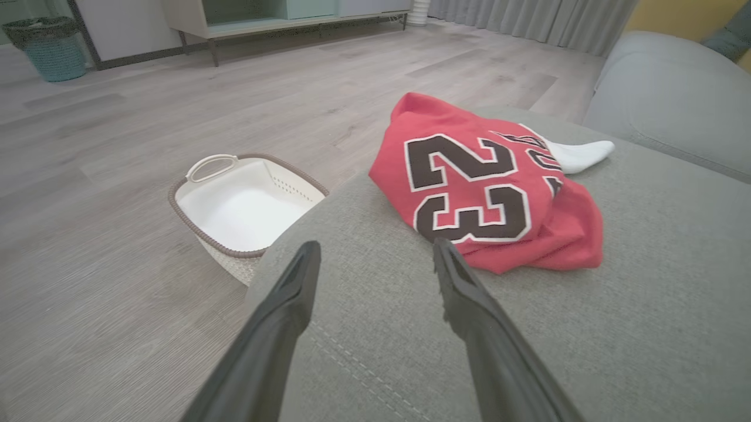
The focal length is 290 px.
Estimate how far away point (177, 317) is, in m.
0.54
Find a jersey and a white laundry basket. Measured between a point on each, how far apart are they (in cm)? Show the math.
Jersey: pixel (467, 176), depth ≈ 20.6 cm
White laundry basket: pixel (238, 206), depth ≈ 65.3 cm
Offset across the image ≈ 38.0 cm
Depth offset = 65.3 − 20.6 = 44.7 cm
Total distance = √(offset across the image² + depth offset²) = √(38.0² + 44.7²) = 58.7 cm
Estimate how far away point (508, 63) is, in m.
2.15
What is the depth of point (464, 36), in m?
2.77
